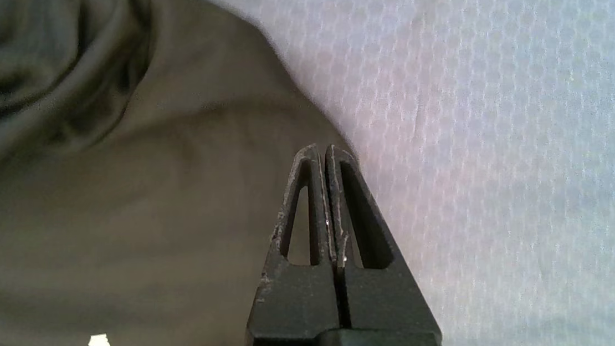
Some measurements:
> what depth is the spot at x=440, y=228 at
176 millimetres
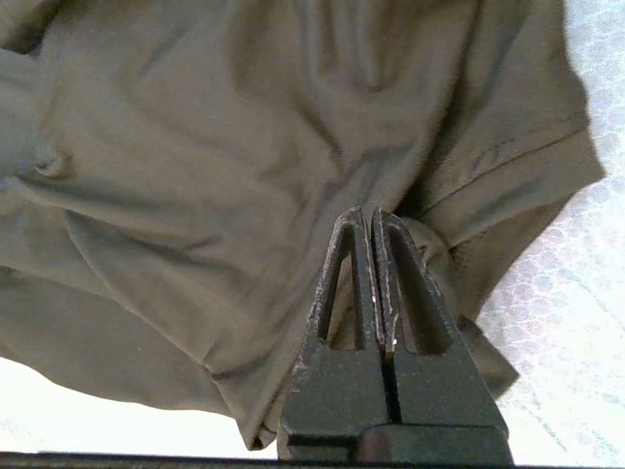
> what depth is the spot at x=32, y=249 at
226 millimetres
